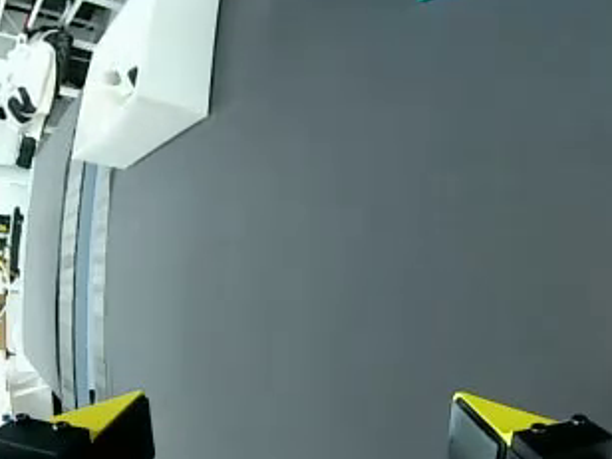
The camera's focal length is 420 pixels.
Q1. What's the depth of the point at (x=305, y=346) in this frame? Round it. Reply in plain English.
A1. About 47 cm.

Q2. Roughly how far is the point at (x=161, y=92) from the point at (x=382, y=150) in the actual scene? Round it. Reply in plain English.
A2. About 39 cm, straight-line.

Q3. Check which of the point at (x=161, y=92) and the point at (x=382, y=150) is farther from the camera. Reply in plain English.
A3. The point at (x=161, y=92) is further away.

Q4. Between the point at (x=112, y=263) and the point at (x=469, y=112), which is at greater depth? Reply in plain English.
A4. The more distant is the point at (x=112, y=263).

Q5. So how far is the point at (x=469, y=112) from the point at (x=112, y=263)? Round it. Reply in plain English.
A5. I'd say 88 cm.

Q6. Depth reading at the point at (x=277, y=14)? Round it. Reply in plain English.
A6. About 59 cm.

Q7. What distance separates the point at (x=295, y=159) from the camera? Round it. Reply in plain English.
A7. I'd say 52 cm.

